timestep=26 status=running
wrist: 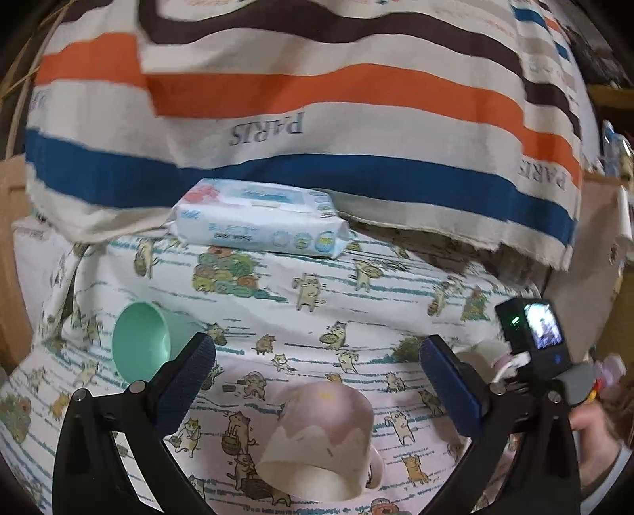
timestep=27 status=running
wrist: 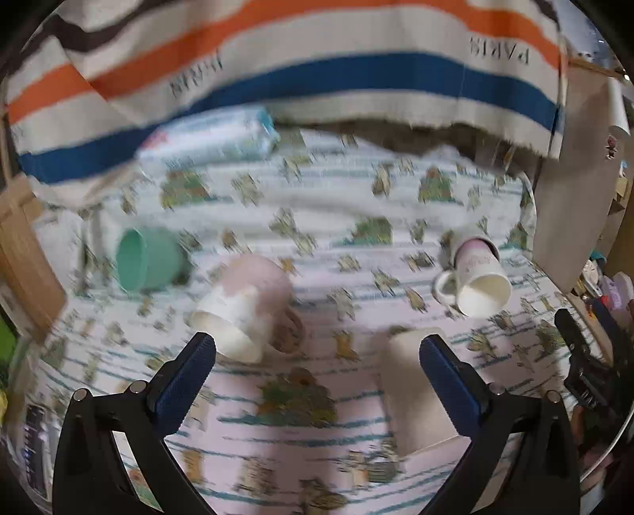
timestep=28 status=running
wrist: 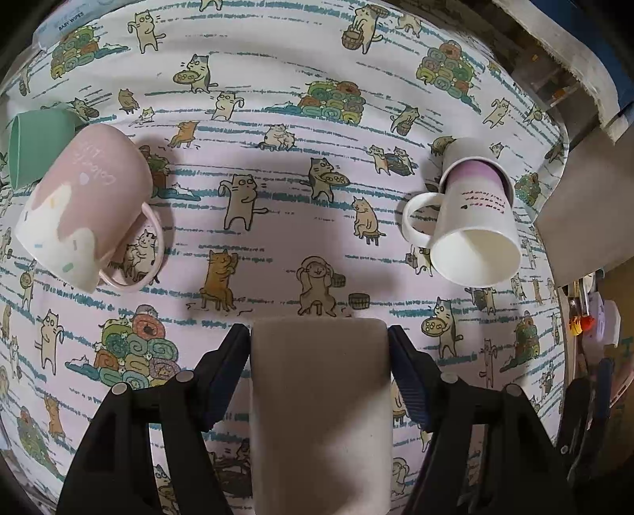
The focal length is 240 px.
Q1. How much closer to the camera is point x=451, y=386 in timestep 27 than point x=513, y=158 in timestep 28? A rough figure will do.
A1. 19 cm

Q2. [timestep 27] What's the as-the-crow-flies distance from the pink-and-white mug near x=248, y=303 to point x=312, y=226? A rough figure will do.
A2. about 20 cm

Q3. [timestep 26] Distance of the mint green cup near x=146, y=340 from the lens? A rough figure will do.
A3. about 22 cm

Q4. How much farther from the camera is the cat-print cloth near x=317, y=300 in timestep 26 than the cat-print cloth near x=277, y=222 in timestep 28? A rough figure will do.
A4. 11 cm

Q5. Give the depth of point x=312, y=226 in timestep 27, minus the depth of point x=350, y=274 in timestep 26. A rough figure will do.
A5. 9 cm

